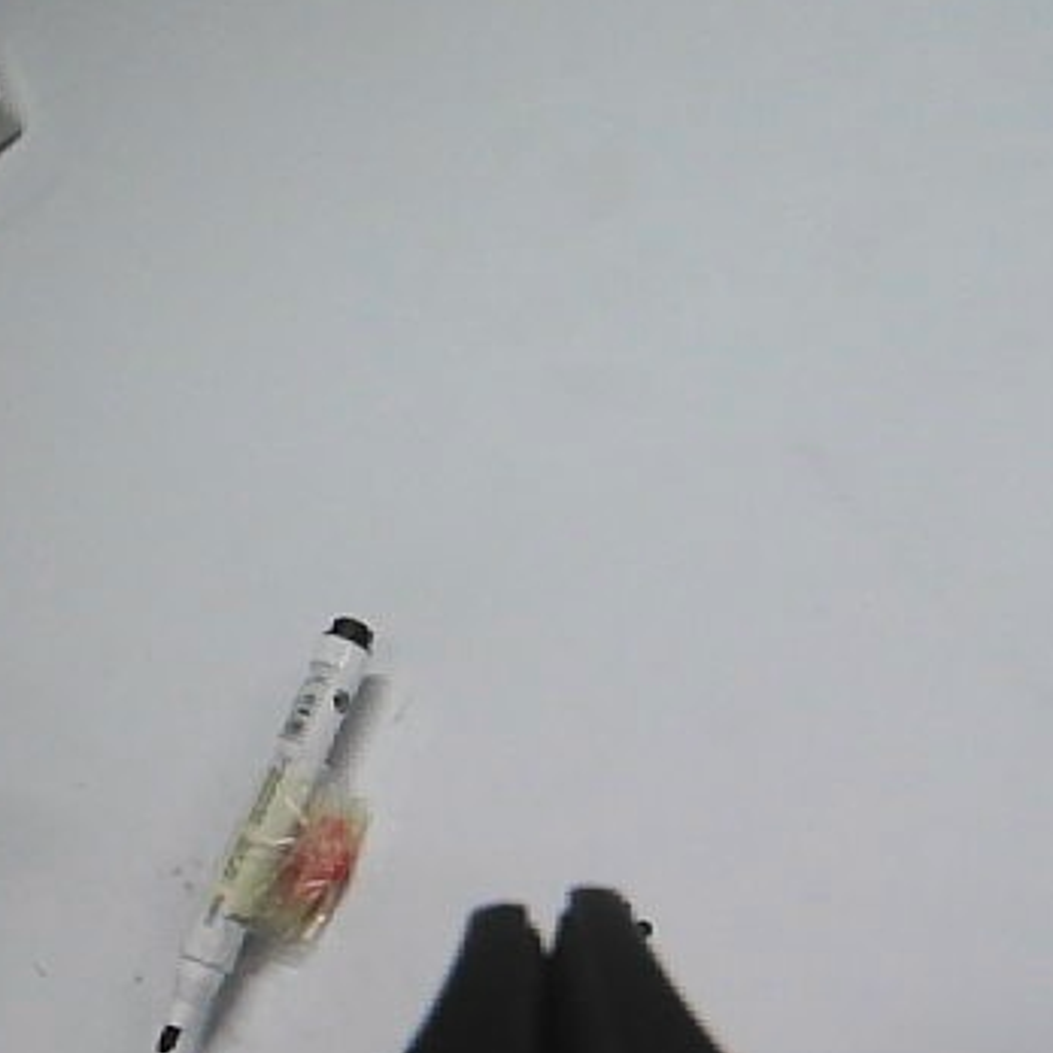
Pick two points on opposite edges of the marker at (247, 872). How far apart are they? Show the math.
Actual size ≈ 12.9 cm
Opposite edges: (167, 1051), (359, 622)
Size in the image = √((359 − 167)² + (1051 − 622)²) = 470 px
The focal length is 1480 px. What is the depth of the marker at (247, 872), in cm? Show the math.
Depth = focal length × actual size ÷ size in the image = 1480 × 12.9 ÷ 470 = 40.6 cm
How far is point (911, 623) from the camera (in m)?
0.38
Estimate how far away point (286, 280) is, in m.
0.57
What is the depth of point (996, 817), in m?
0.34
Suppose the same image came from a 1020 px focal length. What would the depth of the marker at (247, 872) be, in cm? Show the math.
Depth = focal length × actual size ÷ size in the image = 1020 × 12.9 ÷ 470 = 28.0 cm
